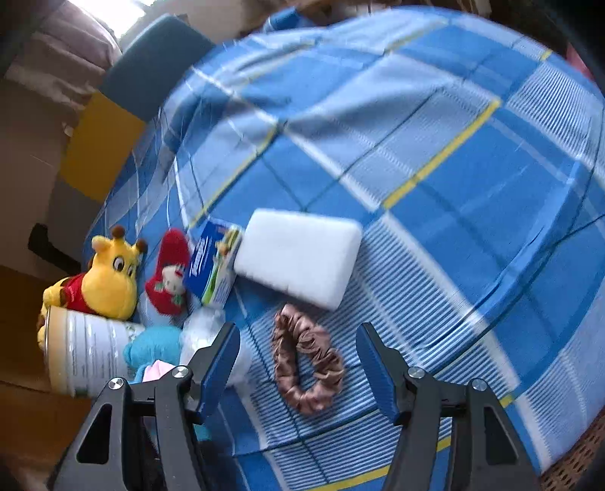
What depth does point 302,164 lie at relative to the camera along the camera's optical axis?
0.202 meters

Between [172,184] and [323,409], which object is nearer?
[323,409]

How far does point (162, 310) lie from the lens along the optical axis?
22.5cm

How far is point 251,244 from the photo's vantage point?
7.34 inches

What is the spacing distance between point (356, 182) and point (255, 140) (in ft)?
0.493

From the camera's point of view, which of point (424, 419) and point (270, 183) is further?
point (270, 183)

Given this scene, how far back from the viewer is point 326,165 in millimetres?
188

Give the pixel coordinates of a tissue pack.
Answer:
(216, 268)

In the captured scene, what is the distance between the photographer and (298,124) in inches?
8.32

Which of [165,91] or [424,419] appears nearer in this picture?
[424,419]

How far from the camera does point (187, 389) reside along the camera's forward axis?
0.224 ft

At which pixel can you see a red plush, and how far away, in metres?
(168, 280), 0.227 metres

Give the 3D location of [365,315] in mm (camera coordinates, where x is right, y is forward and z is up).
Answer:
(43, 139, -33)

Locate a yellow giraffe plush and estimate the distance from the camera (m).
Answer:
[110, 280], 0.262 m

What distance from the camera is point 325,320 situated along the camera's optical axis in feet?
0.505

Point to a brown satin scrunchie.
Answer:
(306,363)

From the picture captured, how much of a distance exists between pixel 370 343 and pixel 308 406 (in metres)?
0.067

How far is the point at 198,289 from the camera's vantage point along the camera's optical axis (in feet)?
0.648

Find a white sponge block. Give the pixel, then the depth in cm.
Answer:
[299, 257], 15.7 cm

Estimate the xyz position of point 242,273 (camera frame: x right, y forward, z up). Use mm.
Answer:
(-46, 189, -8)

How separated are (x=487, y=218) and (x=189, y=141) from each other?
0.457 metres

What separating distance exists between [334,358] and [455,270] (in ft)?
0.294
